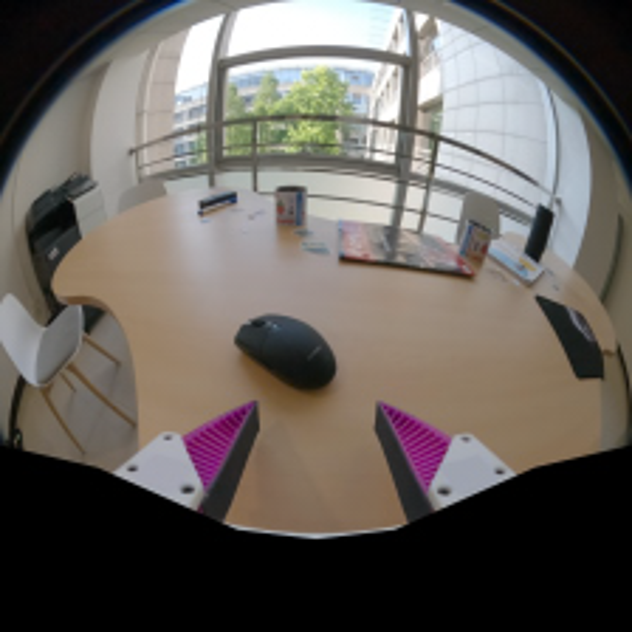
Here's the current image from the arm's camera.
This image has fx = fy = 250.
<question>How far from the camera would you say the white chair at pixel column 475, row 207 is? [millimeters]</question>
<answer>1159mm</answer>
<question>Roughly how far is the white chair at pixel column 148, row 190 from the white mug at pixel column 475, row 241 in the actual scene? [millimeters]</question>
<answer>1649mm</answer>
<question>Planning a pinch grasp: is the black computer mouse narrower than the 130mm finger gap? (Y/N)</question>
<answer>Y</answer>
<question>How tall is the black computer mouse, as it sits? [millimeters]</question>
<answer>37mm</answer>
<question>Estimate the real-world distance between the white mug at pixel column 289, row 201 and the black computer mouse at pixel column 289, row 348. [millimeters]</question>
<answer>387mm</answer>
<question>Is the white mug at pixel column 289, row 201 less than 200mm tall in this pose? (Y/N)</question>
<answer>Y</answer>
